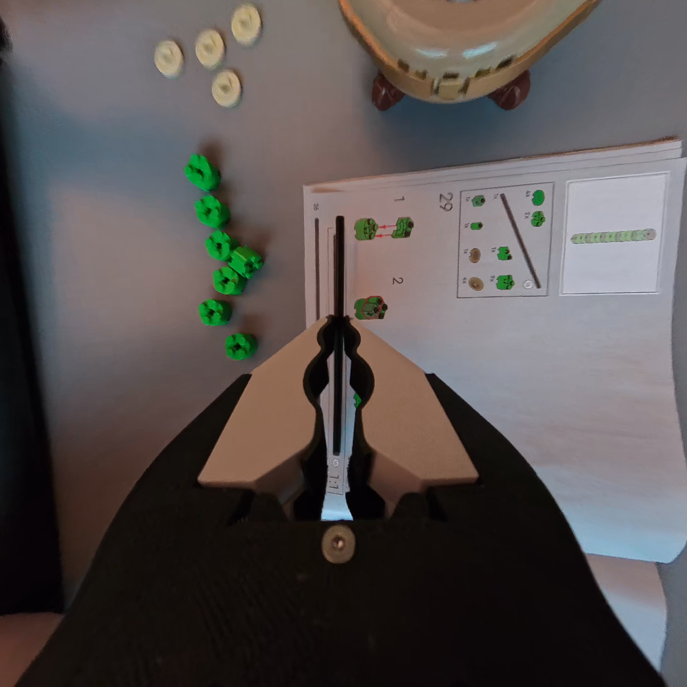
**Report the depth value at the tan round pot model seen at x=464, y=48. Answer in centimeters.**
Approx. 9.9 centimeters

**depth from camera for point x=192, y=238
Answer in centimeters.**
Approx. 18.3 centimeters

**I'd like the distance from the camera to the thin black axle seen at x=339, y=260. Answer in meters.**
Approx. 0.159 meters

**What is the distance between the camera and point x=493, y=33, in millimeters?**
Approx. 96 millimeters

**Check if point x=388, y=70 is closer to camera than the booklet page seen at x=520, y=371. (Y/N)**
Y

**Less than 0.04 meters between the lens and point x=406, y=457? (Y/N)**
N

